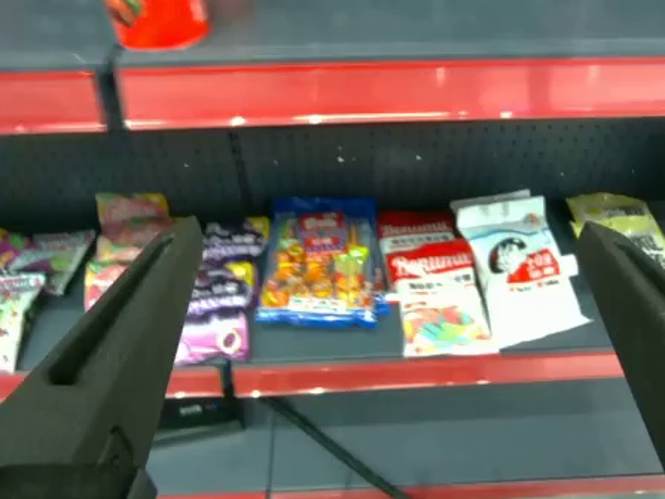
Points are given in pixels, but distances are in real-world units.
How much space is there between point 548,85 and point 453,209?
433 millimetres

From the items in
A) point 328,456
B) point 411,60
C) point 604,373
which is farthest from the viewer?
point 328,456

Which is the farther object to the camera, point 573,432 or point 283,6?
point 573,432

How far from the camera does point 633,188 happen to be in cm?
79.2

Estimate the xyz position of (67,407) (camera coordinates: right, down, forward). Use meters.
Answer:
(-0.040, 0.024, 0.075)

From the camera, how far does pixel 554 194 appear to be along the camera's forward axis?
799mm

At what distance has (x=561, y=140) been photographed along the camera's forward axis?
28.48 inches

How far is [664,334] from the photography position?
0.293 ft

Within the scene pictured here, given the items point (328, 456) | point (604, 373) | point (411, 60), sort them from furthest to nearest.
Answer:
point (328, 456) → point (604, 373) → point (411, 60)

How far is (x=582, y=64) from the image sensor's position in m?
0.326

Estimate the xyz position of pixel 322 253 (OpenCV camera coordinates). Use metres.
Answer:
(-0.015, 0.008, 0.700)

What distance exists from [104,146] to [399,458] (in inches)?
28.70

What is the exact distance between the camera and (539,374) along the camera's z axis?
64.0cm

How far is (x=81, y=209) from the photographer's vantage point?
79.7 centimetres

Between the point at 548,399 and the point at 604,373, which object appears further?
the point at 548,399

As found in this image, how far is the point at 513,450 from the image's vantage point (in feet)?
2.977

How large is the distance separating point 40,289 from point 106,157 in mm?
208

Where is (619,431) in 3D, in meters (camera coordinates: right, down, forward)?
(0.565, 0.358, 0.925)

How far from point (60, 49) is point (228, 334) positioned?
383 mm

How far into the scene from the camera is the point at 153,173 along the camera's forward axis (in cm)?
75.2

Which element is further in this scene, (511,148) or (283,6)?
(511,148)

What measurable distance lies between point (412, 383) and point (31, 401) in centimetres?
60.0

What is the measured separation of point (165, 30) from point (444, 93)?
192 mm
